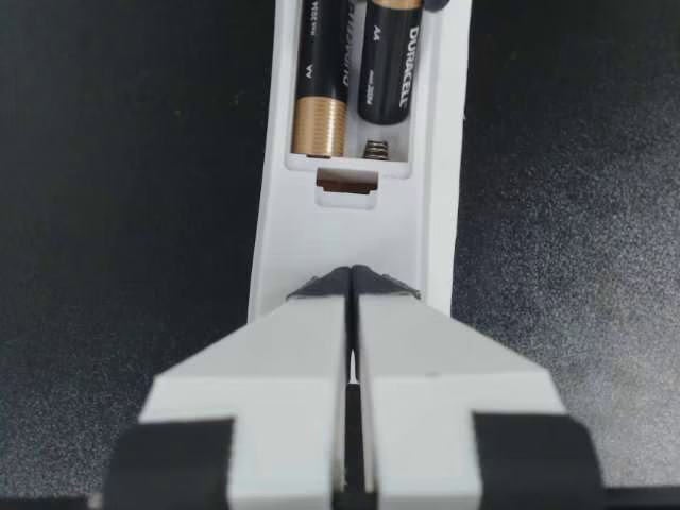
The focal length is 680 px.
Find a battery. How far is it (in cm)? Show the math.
Location: (393, 20)
Edge pixels: (363, 58), (414, 63)
Size in the image = sqrt((414 - 363)**2 + (63 - 58)**2) = 51 px
Physical size ~ 1.3 cm
Distance = focal length * physical size / size in the image = 680 * 1.3 / 51 = 17.3 cm
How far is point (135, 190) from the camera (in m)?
0.19
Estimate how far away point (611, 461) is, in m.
0.19
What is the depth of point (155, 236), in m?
0.19
